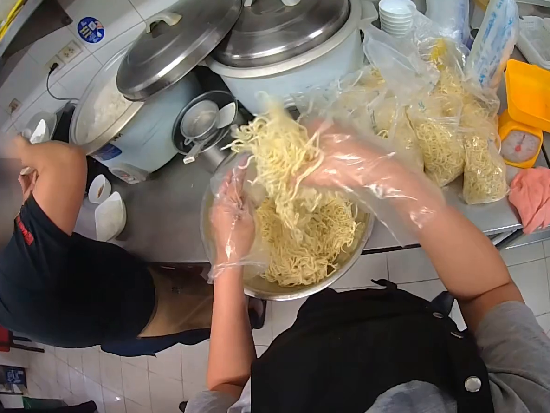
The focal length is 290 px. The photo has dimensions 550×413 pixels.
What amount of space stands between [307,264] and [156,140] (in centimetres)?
50.9

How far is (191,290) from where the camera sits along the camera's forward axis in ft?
2.771

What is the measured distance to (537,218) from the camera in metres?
0.430

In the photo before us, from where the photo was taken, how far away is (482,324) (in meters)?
0.232

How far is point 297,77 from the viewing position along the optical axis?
1.777 ft

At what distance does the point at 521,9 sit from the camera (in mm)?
541

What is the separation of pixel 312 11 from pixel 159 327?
0.856m

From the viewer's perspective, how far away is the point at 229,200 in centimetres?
40.9

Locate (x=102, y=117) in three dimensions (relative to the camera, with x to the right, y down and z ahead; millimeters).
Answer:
(-526, -253, 713)

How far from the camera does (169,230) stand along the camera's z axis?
1.008m

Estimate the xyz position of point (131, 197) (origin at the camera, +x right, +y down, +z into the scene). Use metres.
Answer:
(-0.513, -0.026, 0.923)

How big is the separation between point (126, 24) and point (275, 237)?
0.893 metres

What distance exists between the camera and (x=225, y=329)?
0.395 metres

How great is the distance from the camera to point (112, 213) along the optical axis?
831 millimetres

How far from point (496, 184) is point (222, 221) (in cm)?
52.9

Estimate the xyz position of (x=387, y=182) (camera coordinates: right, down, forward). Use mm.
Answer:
(102, -22, 246)

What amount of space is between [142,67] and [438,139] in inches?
27.02

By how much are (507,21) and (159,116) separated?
81.6 cm
